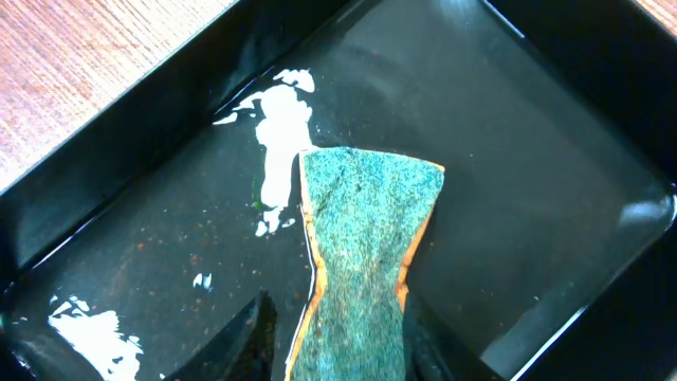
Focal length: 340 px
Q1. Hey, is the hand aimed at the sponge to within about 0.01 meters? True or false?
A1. False.

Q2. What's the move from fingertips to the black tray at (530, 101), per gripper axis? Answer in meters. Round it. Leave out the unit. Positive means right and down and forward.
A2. (+0.09, -0.04, +0.09)

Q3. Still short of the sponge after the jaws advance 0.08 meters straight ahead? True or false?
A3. False.

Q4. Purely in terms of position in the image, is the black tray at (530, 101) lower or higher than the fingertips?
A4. Higher.

